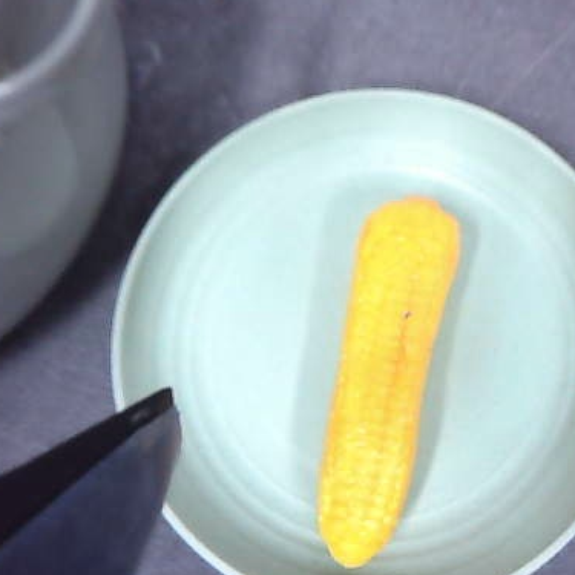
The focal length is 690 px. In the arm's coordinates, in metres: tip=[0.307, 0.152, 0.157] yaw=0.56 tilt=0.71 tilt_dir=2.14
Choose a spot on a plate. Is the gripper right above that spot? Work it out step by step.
Plate: pixel (555, 275)
Going straight down, the gripper lands at: (382, 453)
Offset right in the image ~ 0.071 m
Offset up in the image ~ 0.074 m
Image right, in the arm's axes = (cos(yaw), sin(yaw)) = (cos(0.56), sin(0.56)) = (0.847, 0.531)
Image up, in the arm's axes = (-sin(yaw), cos(yaw)) = (-0.531, 0.847)
Move = offset right * image right + offset up * image up = 0.071 * (0.847, 0.531) + 0.074 * (-0.531, 0.847) = (0.021, 0.100) m
Target = tip + move = (0.307, 0.152) + (0.021, 0.100) = (0.328, 0.252) m
Distance to move = sqrt(0.021**2 + 0.100**2) = 0.102 m
Lined up (within 0.02 m)? 0.102 >= 0.02, so no
